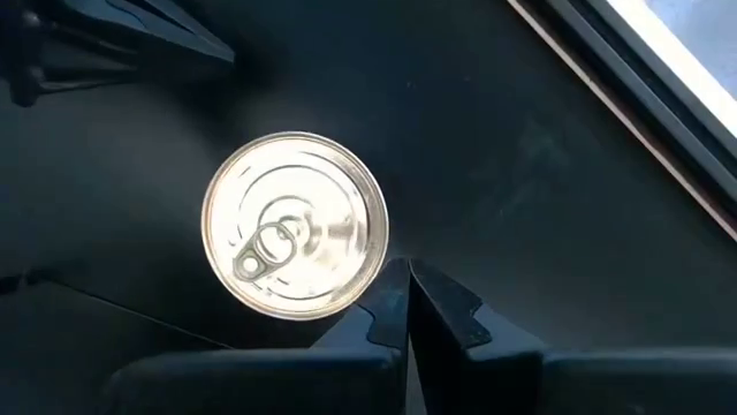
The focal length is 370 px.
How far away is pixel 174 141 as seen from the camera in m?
0.217

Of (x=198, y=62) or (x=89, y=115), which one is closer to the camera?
(x=198, y=62)

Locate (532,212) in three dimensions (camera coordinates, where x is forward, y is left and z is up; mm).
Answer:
(208, -89, -2)

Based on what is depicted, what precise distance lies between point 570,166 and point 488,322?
0.170 m

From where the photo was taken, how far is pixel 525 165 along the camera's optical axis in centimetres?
20.6

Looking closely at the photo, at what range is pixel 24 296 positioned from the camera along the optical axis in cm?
23.2

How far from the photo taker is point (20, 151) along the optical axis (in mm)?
223

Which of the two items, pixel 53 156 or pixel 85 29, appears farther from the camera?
pixel 53 156

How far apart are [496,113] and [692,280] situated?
0.472 feet

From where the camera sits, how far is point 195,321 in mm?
227

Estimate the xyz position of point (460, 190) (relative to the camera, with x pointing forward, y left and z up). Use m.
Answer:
(0.209, -0.049, 0.010)

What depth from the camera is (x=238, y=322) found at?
22.5 cm

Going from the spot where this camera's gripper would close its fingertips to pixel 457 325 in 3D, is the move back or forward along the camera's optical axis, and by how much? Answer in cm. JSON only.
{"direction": "back", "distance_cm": 4.4}

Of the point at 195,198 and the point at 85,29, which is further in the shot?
the point at 195,198

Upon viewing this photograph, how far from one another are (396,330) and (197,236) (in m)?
0.191

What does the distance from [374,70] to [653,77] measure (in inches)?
5.56

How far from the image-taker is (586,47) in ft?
0.627

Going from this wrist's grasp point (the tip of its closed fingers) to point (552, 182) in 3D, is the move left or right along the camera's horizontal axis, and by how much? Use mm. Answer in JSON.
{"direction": "right", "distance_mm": 89}

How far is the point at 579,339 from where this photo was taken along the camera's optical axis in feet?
0.699

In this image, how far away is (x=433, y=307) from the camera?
0.074 meters

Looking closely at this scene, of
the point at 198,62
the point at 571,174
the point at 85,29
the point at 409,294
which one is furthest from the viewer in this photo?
the point at 571,174

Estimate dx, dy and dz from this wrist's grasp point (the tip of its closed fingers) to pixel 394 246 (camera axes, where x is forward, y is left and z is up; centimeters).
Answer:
(10.5, -0.2, -0.3)

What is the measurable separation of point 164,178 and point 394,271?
184 mm

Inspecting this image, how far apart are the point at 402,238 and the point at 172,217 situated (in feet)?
0.449

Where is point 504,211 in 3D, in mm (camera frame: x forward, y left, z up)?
(209, -74, -2)

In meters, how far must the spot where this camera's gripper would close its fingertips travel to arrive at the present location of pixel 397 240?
0.105

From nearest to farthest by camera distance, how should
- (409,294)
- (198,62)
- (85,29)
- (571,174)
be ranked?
(409,294), (85,29), (198,62), (571,174)
